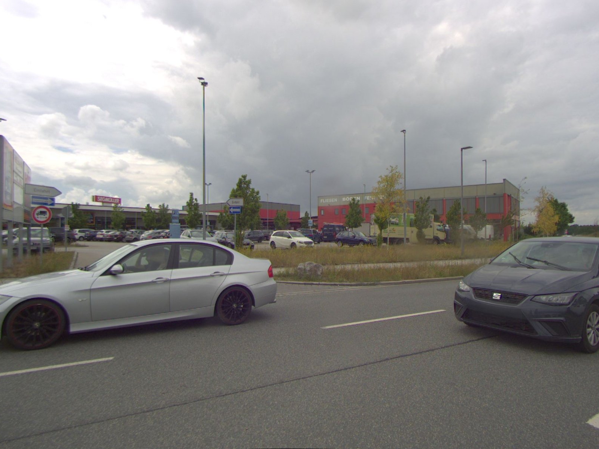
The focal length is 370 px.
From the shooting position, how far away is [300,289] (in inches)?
273

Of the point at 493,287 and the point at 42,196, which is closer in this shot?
the point at 493,287

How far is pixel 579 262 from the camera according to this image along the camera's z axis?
578cm

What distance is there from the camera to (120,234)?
47080 mm

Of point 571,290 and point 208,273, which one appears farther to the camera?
point 208,273

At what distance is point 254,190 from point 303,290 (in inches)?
702

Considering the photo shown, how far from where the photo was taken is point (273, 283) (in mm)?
6622

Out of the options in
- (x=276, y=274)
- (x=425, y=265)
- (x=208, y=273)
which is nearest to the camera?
(x=208, y=273)

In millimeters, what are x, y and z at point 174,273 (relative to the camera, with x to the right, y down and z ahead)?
(-1947, 727, 5673)

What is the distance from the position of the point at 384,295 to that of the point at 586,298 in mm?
4412

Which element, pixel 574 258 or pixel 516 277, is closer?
pixel 516 277

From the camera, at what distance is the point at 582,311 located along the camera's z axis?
4.67m

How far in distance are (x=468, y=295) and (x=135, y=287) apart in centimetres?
478

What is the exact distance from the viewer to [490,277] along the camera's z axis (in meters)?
5.15

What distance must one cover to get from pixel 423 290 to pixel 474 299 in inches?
178

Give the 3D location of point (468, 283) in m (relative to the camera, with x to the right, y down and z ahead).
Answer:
(2.36, 0.79, 5.19)

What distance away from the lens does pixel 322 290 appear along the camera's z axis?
9971 millimetres

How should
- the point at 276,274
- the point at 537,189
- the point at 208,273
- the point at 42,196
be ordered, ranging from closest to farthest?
the point at 208,273 → the point at 276,274 → the point at 42,196 → the point at 537,189

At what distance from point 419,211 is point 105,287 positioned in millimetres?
33449

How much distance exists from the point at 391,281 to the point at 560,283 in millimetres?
7239

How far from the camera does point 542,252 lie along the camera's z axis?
6542mm

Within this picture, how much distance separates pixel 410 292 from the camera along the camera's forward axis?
9.52 meters

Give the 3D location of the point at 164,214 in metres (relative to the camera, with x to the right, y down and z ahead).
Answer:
(-29.27, -2.01, 79.43)
